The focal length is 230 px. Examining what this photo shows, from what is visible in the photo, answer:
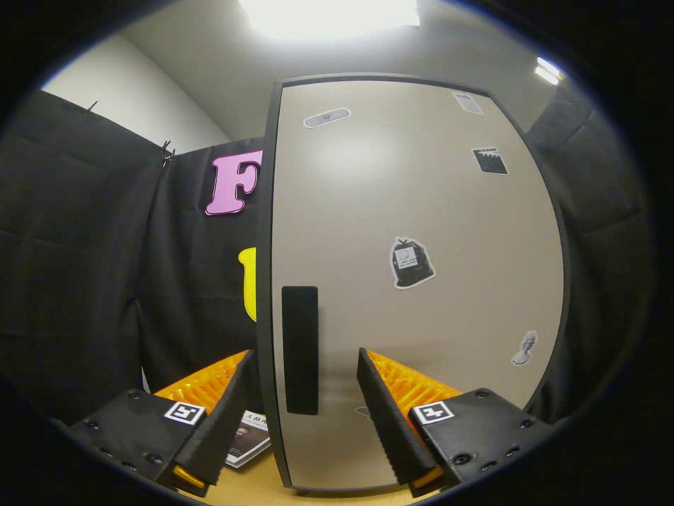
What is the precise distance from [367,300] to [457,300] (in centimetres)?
7.6

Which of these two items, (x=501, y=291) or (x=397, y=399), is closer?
(x=397, y=399)

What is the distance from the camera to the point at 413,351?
0.156 meters

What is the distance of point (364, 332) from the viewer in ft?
0.536

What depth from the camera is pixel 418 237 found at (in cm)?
17.6

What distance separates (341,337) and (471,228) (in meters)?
0.151

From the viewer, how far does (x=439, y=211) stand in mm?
181

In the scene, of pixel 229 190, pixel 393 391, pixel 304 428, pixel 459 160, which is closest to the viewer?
pixel 393 391

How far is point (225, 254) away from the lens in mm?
538

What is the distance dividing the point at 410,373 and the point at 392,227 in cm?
12.3

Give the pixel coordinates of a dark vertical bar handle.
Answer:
[300,350]

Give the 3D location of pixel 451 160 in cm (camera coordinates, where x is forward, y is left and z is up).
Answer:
(18.8, -11.6, 10.3)

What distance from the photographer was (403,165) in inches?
7.53

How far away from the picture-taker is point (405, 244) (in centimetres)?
17.5

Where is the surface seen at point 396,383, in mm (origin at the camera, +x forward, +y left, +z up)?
(93, -32, -72)

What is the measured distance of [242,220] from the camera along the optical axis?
553 mm

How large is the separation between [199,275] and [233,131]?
213.2 cm

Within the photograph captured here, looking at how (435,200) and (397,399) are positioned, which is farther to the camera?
(435,200)
